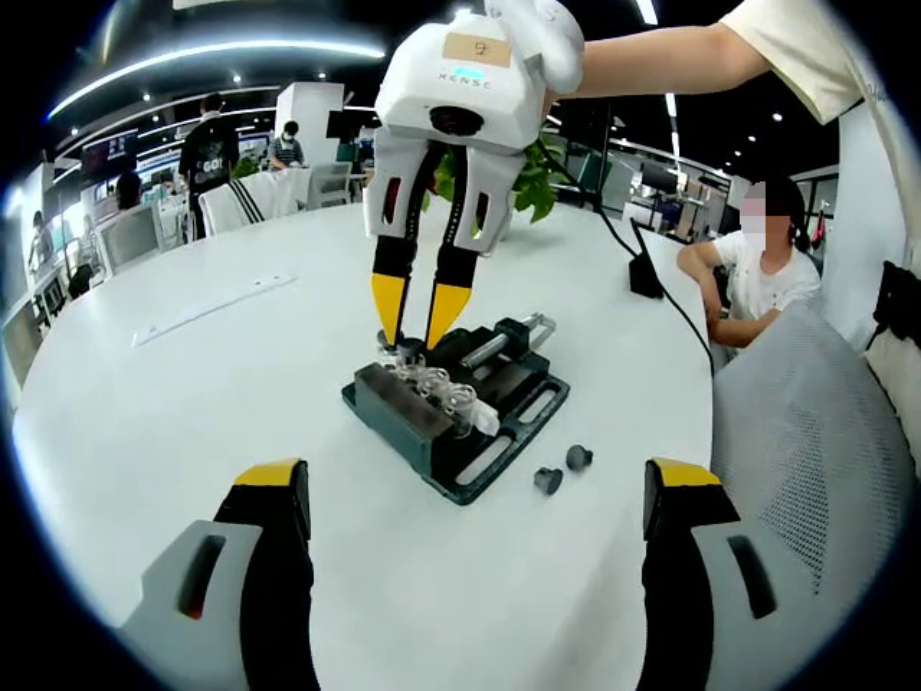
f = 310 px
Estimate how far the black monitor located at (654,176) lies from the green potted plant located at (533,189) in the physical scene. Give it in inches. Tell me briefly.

171.9 in or so.

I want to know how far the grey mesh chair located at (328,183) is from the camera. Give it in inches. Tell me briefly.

99.1 in from the camera.

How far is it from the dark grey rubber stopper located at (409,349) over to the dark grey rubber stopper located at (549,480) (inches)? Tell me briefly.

It comes to 4.8 in.

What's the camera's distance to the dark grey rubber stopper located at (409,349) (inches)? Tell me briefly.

7.4 in.

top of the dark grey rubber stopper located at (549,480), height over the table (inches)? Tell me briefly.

Its top is 0.6 in up.

